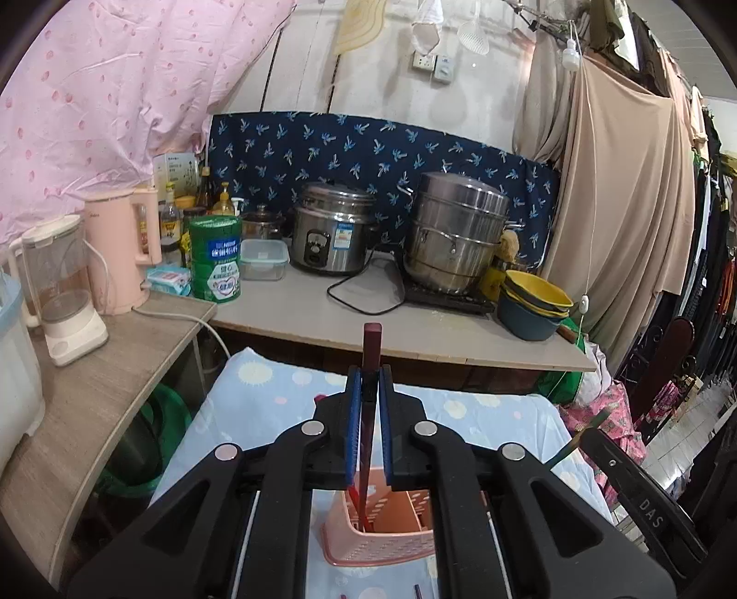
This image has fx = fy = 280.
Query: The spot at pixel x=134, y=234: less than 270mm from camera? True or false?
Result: False
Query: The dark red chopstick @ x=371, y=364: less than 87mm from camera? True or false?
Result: False
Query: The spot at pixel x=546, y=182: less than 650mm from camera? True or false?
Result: False
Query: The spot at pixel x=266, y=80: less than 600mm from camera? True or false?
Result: False
